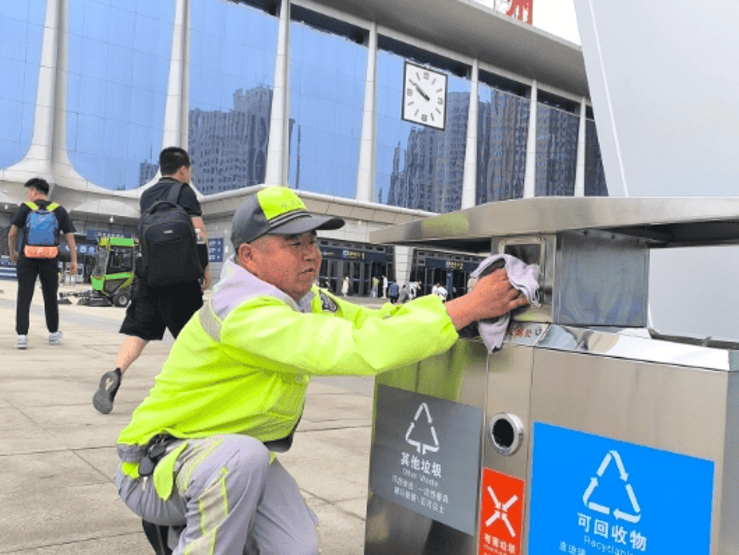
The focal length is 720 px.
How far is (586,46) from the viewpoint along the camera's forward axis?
347 centimetres

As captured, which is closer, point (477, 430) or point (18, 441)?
point (477, 430)

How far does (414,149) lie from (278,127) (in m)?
8.55

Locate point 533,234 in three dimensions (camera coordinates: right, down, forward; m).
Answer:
(0.44, -0.11, 1.88)

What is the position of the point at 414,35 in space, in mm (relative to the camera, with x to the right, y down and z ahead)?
(2659, -13981, 41709)

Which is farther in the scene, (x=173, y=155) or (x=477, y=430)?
(x=173, y=155)

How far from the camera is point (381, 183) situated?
40.2 meters

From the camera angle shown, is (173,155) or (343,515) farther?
(173,155)

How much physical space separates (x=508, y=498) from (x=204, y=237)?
11.3ft

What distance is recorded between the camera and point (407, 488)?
6.80 ft

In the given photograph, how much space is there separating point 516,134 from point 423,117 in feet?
39.0

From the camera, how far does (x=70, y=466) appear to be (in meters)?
3.63

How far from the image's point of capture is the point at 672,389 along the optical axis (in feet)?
4.72

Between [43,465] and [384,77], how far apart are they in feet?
126

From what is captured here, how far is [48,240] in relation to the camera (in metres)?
7.23

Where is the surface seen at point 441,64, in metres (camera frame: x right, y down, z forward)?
(4.37, -12.84, 43.42)

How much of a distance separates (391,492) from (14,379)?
499 cm

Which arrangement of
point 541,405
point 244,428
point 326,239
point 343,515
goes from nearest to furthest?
point 541,405
point 244,428
point 343,515
point 326,239

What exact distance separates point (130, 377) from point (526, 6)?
43.4 metres

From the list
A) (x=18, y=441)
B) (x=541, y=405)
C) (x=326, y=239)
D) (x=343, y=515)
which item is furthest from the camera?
(x=326, y=239)

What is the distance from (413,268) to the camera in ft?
135

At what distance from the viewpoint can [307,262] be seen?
2.09 metres

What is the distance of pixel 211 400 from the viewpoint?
2061 millimetres
